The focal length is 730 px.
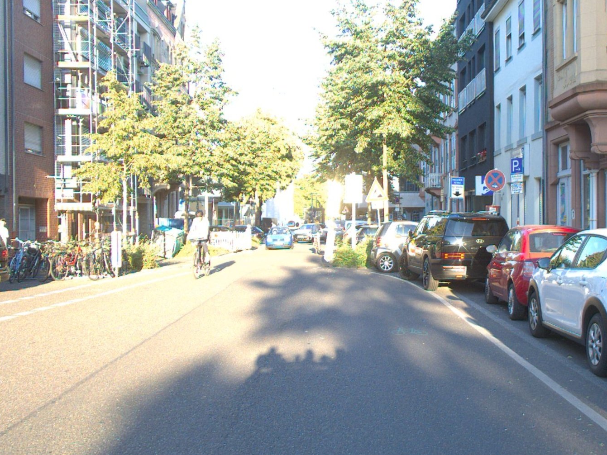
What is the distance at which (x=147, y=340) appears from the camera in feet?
32.1

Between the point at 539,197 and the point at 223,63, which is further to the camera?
the point at 223,63

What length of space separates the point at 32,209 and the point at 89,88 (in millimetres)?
6482

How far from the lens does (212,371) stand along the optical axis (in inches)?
306

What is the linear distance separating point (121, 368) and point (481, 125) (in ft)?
97.2

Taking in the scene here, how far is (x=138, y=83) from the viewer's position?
46034 mm

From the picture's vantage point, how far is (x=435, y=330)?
34.4 feet

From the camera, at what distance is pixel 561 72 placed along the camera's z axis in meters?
18.6

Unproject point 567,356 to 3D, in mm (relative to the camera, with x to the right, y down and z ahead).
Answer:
(3154, 1474, 8546)

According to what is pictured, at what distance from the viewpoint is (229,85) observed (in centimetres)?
3832

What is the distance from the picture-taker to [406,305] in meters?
13.6

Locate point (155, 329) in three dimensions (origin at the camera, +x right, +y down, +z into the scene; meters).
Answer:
(-2.15, 1.42, 10.85)

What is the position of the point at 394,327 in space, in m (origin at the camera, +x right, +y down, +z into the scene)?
(1.34, 1.41, 10.74)

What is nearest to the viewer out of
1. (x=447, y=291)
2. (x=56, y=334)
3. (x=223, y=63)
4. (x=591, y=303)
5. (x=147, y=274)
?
(x=591, y=303)

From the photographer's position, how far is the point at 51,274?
21.1 meters

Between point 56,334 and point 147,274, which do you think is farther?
point 147,274

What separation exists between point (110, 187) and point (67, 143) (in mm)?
9596

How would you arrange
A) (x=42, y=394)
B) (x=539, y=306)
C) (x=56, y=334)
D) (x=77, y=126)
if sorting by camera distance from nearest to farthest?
(x=42, y=394) < (x=539, y=306) < (x=56, y=334) < (x=77, y=126)

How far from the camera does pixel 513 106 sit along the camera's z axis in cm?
2884

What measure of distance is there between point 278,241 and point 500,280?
110ft

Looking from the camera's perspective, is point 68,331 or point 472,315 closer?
point 68,331

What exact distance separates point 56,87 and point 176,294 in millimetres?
20657

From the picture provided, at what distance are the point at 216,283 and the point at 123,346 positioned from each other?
9569 millimetres
